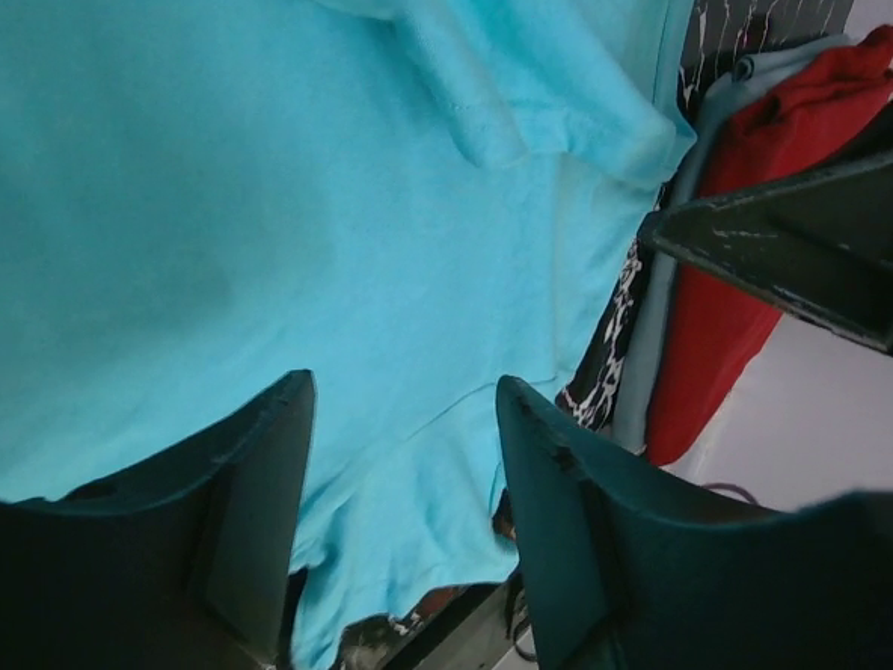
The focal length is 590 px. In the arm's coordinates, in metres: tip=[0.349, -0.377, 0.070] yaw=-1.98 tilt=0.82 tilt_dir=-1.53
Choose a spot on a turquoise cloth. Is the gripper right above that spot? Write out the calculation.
Turquoise cloth: at (204, 187)
Spot straight below the gripper: (293, 315)
Offset right in the image ≈ -0.022 m
Offset up in the image ≈ 0.046 m
Image right, in the arm's axes = (cos(yaw), sin(yaw)) = (cos(-1.98), sin(-1.98)) = (-0.398, -0.917)
Image up, in the arm's axes = (-sin(yaw), cos(yaw)) = (0.917, -0.398)
Move = offset right × image right + offset up × image up = -0.022 × (-0.398, -0.917) + 0.046 × (0.917, -0.398) = (0.051, 0.002) m
Goal = tip + move = (0.349, -0.377) + (0.051, 0.002) = (0.400, -0.375) m
Distance to move = √(0.051² + 0.002²) = 0.051 m
Lined up (within 0.02 m)? 0.051 ≥ 0.02, so no
